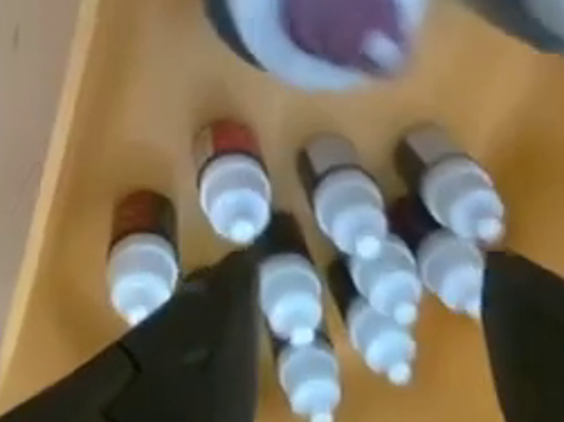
Comparing how far the point at (25, 151) and the point at (264, 39) are from the camera, the nearer is the point at (264, 39).
Along the camera's viewing axis, the point at (183, 367) is 7 centimeters out.
Measured from the camera, the point at (241, 304) is 9 centimeters away.
The point at (61, 1) and the point at (25, 151) sit about 4 centimeters from each other.
The estimated depth of the point at (180, 28) from the camera is 19 centimeters.
The segment joining the point at (241, 304) and the point at (180, 28) has a length of 12 centimeters.
The vector from the point at (264, 39) to the point at (183, 367) has a length of 6 centimeters.
In this image, the depth of the point at (61, 1) is roughly 18 centimeters.
